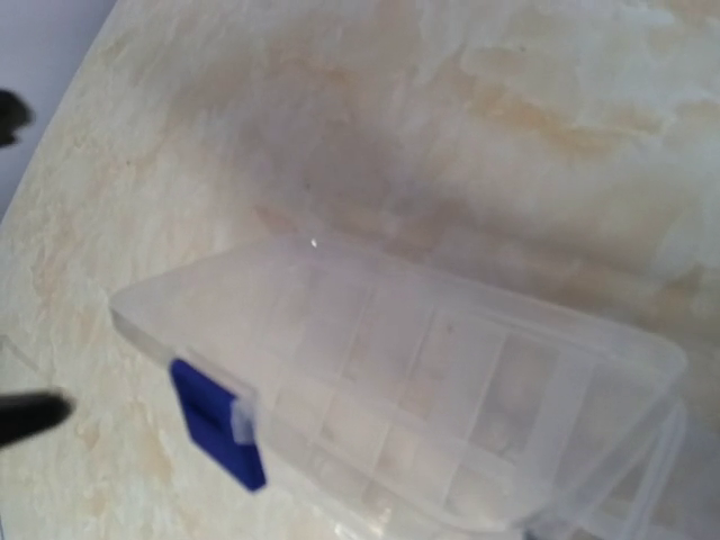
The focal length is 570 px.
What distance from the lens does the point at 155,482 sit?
0.231 m

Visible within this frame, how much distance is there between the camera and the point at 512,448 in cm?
13.2

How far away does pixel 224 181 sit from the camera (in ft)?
0.860

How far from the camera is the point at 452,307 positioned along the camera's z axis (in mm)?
160

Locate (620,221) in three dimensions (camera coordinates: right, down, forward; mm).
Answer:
(66, -12, 135)

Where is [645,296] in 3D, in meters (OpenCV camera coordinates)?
(0.068, 0.006, 0.126)

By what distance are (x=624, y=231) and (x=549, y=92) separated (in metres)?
0.051

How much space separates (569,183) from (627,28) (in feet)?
0.164

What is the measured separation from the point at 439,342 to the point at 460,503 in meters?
0.045

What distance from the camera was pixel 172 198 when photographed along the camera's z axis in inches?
11.51

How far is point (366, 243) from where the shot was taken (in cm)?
19.1

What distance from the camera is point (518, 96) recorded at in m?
0.166

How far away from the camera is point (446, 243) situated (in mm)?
169

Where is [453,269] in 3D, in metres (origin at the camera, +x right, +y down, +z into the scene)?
(0.029, 0.000, 0.164)

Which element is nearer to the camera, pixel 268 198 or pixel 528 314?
pixel 528 314

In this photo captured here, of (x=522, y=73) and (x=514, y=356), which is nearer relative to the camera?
(x=514, y=356)

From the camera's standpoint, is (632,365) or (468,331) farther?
(468,331)

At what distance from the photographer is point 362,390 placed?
16.8cm

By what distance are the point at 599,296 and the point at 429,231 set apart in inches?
2.28

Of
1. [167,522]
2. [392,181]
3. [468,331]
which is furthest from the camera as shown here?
[167,522]

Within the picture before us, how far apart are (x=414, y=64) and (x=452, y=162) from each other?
0.048m

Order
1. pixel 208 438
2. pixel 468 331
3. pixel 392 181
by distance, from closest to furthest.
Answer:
pixel 208 438
pixel 468 331
pixel 392 181

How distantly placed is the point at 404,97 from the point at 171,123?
0.178 m
